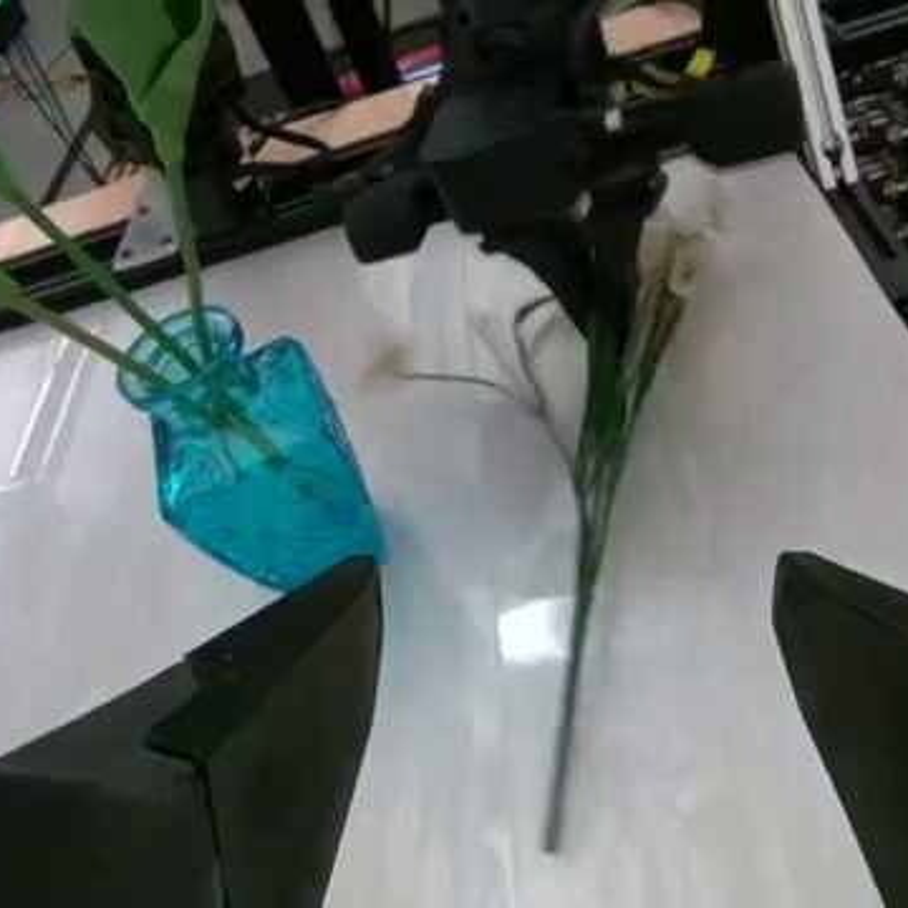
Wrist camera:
Q: How far would my fingertips travel in a straight line to get to the teal vase?
A: 110 mm B: 204 mm C: 381 mm D: 711 mm
A: B
